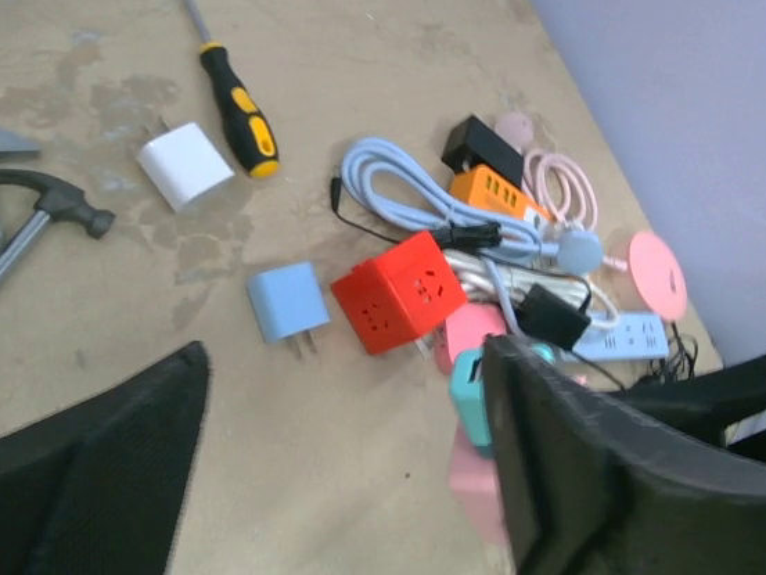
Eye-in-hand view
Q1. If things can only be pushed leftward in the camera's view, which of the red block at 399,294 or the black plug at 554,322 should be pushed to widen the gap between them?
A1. the red block

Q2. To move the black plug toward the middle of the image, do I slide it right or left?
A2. left

